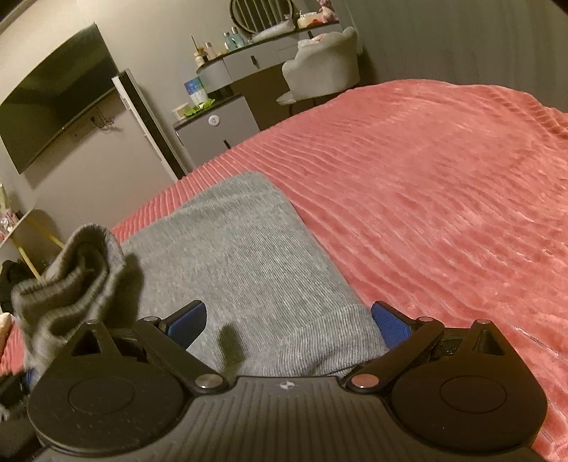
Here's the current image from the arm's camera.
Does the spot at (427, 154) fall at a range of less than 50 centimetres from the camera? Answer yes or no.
yes

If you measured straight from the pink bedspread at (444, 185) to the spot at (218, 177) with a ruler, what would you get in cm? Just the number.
33.0

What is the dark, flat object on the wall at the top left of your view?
A wall-mounted TV

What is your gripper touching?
A grey piece of fabric

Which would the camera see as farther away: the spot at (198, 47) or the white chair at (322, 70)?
spot at (198, 47)

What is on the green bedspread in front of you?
The bedspread is pinkish-red rather than green, and a grey piece of fabric is lying on it.

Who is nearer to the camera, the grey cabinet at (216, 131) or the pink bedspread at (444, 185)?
pink bedspread

